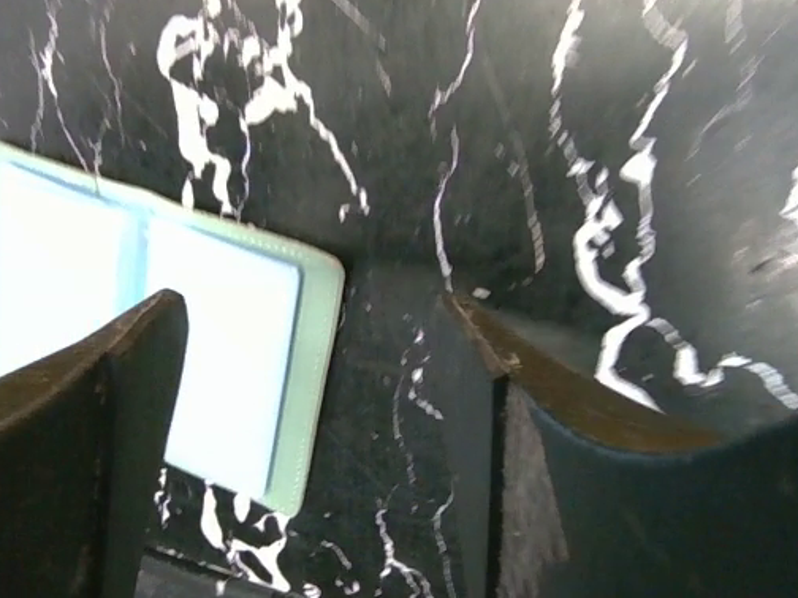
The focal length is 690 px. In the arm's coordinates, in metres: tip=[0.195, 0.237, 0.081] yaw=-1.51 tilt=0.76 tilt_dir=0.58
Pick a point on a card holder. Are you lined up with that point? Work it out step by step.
Card holder: pixel (81, 242)
Where the gripper would land if lowered vertically: (411, 233)
Offset right in the image ≈ -0.132 m
Offset up in the image ≈ -0.016 m
Image right, in the arm's axes = (cos(yaw), sin(yaw)) = (cos(-1.51), sin(-1.51)) = (0.061, -0.998)
Image up, in the arm's axes = (-sin(yaw), cos(yaw)) = (0.998, 0.061)
Move = offset right · image right + offset up · image up = -0.132 · (0.061, -0.998) + (-0.016) · (0.998, 0.061) = (-0.024, 0.131) m
Goal = tip + move = (0.195, 0.237) + (-0.024, 0.131) = (0.171, 0.368) m
Distance to move = √((-0.024)² + 0.131²) = 0.133 m
Lined up (within 0.02 m)? 0.133 ≥ 0.02, so no
